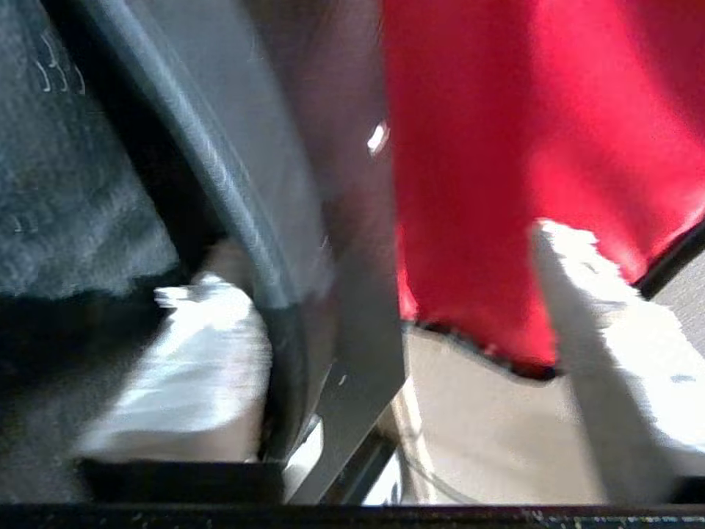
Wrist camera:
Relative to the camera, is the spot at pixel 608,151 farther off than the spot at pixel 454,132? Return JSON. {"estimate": false}
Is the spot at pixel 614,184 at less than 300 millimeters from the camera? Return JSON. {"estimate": true}
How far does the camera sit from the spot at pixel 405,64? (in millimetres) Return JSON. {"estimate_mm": 222}
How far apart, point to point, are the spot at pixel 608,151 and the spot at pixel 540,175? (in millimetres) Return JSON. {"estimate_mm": 32}
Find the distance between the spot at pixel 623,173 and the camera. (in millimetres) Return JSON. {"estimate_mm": 199}
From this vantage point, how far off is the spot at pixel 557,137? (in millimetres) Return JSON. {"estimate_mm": 203}
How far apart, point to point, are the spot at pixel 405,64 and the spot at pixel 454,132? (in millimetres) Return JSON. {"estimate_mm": 40}
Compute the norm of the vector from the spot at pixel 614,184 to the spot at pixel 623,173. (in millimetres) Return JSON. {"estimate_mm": 6}
